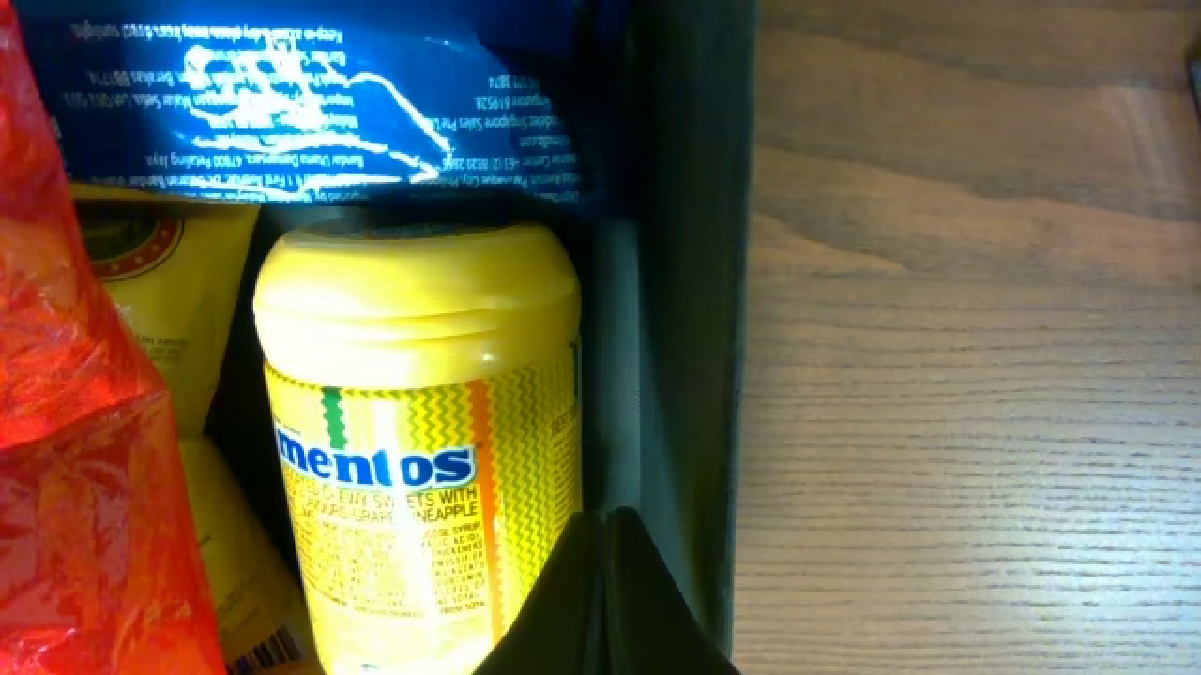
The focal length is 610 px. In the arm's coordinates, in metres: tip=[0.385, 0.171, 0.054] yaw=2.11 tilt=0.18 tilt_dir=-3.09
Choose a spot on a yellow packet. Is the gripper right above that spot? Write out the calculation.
Yellow packet: pixel (169, 244)
Where the gripper would land: (586, 497)
Error right in the image ≈ -0.081 m
Error up in the image ≈ 0.044 m
Image right, in the arm's axes = (cos(yaw), sin(yaw)) = (cos(2.11), sin(2.11)) = (-0.513, 0.858)
Image up, in the arm's axes = (-sin(yaw), cos(yaw)) = (-0.858, -0.513)
Move = error right × image right + error up × image up = -0.081 × (-0.513, 0.858) + 0.044 × (-0.858, -0.513) = (0.004, -0.092) m
Goal = tip + move = (0.385, 0.171) + (0.004, -0.092) = (0.389, 0.079) m
Distance to move = √(0.004² + (-0.092)²) = 0.092 m
Lined up (within 0.02 m)? 0.092 ≥ 0.02, so no
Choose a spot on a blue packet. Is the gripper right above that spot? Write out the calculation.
Blue packet: pixel (327, 102)
Where the gripper would land: (586, 497)
Error right in the image ≈ -0.041 m
Error up in the image ≈ 0.069 m
Image right, in the arm's axes = (cos(yaw), sin(yaw)) = (cos(2.11), sin(2.11)) = (-0.513, 0.858)
Image up, in the arm's axes = (-sin(yaw), cos(yaw)) = (-0.858, -0.513)
Move = error right × image right + error up × image up = -0.041 × (-0.513, 0.858) + 0.069 × (-0.858, -0.513) = (-0.038, -0.071) m
Goal = tip + move = (0.385, 0.171) + (-0.038, -0.071) = (0.347, 0.100) m
Distance to move = √((-0.038)² + (-0.071)²) = 0.081 m
Lined up (within 0.02 m)? 0.081 ≥ 0.02, so no
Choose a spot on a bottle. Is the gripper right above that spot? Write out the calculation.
Bottle: pixel (419, 317)
Where the gripper would land: (586, 497)
Error right in the image ≈ -0.025 m
Error up in the image ≈ 0.037 m
Image right, in the arm's axes = (cos(yaw), sin(yaw)) = (cos(2.11), sin(2.11)) = (-0.513, 0.858)
Image up, in the arm's axes = (-sin(yaw), cos(yaw)) = (-0.858, -0.513)
Move = error right × image right + error up × image up = -0.025 × (-0.513, 0.858) + 0.037 × (-0.858, -0.513) = (-0.019, -0.040) m
Goal = tip + move = (0.385, 0.171) + (-0.019, -0.040) = (0.366, 0.131) m
Distance to move = √((-0.019)² + (-0.040)²) = 0.044 m
Lined up (within 0.02 m)? 0.044 ≥ 0.02, so no
